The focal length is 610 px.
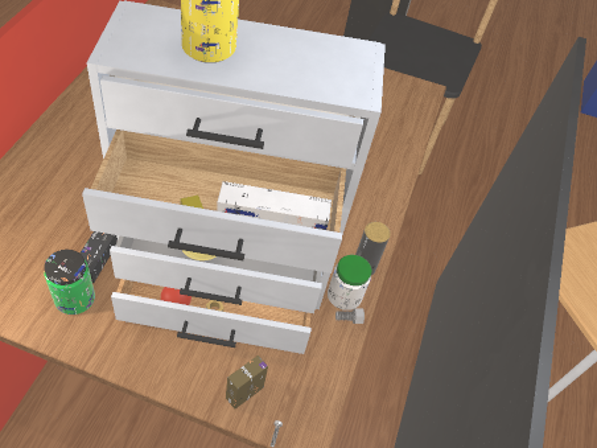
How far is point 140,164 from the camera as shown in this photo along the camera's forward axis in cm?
102.3

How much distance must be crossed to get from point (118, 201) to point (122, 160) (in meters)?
0.162

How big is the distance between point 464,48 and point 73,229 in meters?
1.956

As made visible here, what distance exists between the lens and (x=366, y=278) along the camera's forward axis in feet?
3.974

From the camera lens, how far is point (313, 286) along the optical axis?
1.063 m

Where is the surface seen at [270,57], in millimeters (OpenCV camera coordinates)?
(-43, -245, 914)

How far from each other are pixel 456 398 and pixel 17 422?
136.7 centimetres

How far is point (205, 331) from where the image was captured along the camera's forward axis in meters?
1.167

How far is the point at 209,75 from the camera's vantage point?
870mm

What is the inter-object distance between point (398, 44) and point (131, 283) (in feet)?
6.000

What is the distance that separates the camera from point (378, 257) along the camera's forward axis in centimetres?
128.8

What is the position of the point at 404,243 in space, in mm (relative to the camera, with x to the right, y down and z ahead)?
(438, 84, 2562)

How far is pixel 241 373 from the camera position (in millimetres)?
1060

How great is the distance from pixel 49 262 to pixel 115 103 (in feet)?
1.281

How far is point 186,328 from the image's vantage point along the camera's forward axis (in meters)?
1.168

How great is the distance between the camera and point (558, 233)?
3.848 feet

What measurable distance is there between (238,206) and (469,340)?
2.722 feet

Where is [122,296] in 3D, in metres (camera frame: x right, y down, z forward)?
(-0.329, 0.136, 1.115)
